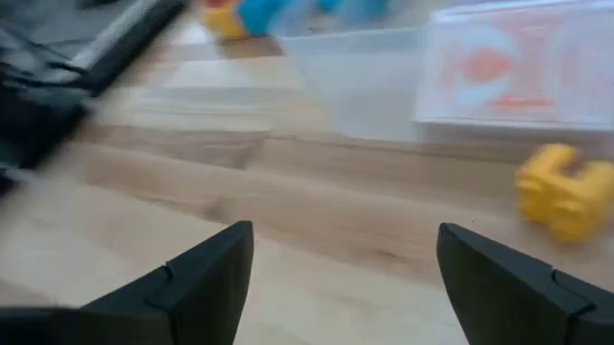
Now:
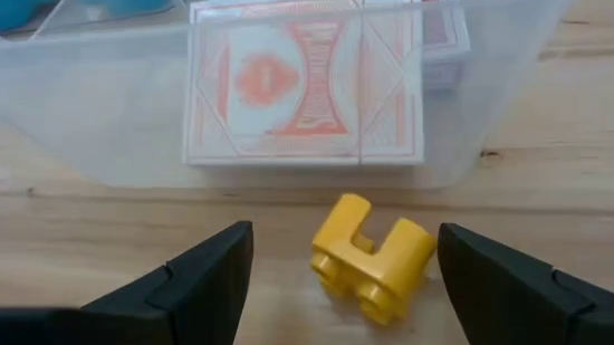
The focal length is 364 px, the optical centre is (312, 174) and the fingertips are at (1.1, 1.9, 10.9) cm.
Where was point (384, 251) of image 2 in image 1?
[589, 181]
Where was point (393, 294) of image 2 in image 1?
[592, 212]
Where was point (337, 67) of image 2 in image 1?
[547, 58]
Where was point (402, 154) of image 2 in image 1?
[601, 123]
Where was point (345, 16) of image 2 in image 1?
[555, 20]
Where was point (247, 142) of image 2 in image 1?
[468, 109]
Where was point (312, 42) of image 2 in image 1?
[525, 40]
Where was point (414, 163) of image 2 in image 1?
[611, 130]
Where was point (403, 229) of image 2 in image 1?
[605, 168]
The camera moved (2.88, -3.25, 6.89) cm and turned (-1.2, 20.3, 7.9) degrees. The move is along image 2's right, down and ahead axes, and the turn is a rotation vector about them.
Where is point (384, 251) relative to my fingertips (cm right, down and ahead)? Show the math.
Same point in image 1: (589, 181)
Lens distortion: small
Corrected for the turn = (589, 181) rotated by (1.2, -20.3, -7.9) degrees = (422, 149)
Parallax in y = 149 − 251 = -102 px
Pixels from centre = 149 − 174 = -25 px
Depth = (focal length × move down − pixels from centre × move ahead) ÷ parallax = (364 × (-3.25) − (-25) × 6.89) ÷ (-102) = (-1183 − (-172.25)) ÷ (-102) = -1010.75 ÷ (-102) = 9.9 cm
Right of the camera = (x − centre x) × depth ÷ focal length = (384 − 312) × 9.9 ÷ 364 = 2.0 cm
Down from the camera = (y − centre y) × depth ÷ focal length = (251 − 174) × 9.9 ÷ 364 = 2.1 cm
From the fingertips = (right, down, depth) − fingertips = (2.0, 2.1, 9.9) − (1.1, 1.9, 10.9) = (0.9, 0.2, -1.0) cm
If I closed now, would that point be between the fingertips? yes
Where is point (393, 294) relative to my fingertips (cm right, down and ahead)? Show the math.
Same point in image 1: (592, 212)
Lens distortion: small
Corrected for the turn = (592, 212) rotated by (1.2, -20.3, -7.9) degrees = (427, 174)
Parallax in y = 174 − 294 = -120 px
Pixels from centre = 174 − 174 = 0 px
Depth = (focal length × move down − pixels from centre × move ahead) ÷ parallax = (364 × (-3.25) − 0 × 6.89) ÷ (-120) = (-1183 − 0) ÷ (-120) = -1183 ÷ (-120) = 9.9 cm
Right of the camera = (x − centre x) × depth ÷ focal length = (393 − 312) × 9.9 ÷ 364 = 2.2 cm
Down from the camera = (y − centre y) × depth ÷ focal length = (294 − 174) × 9.9 ÷ 364 = 3.3 cm
From the fingertips = (right, down, depth) − fingertips = (2.2, 3.3, 9.9) − (1.1, 1.9, 10.9) = (1.1, 1.4, -1.0) cm
If I closed now, would that point be between the fingertips? yes
